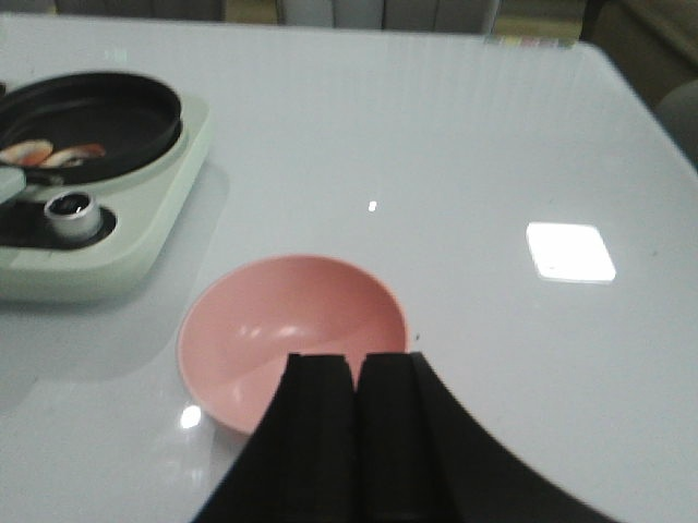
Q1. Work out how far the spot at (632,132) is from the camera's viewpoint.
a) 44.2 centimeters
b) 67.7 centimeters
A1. b

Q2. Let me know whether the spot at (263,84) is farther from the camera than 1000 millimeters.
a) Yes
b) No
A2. b

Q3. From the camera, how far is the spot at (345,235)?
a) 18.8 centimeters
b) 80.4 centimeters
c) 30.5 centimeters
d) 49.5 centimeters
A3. d

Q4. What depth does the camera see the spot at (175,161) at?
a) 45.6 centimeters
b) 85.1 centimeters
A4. a

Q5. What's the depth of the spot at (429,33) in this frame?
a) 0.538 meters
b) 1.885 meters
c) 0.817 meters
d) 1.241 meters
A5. d

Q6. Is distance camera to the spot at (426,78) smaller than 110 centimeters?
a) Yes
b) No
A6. a

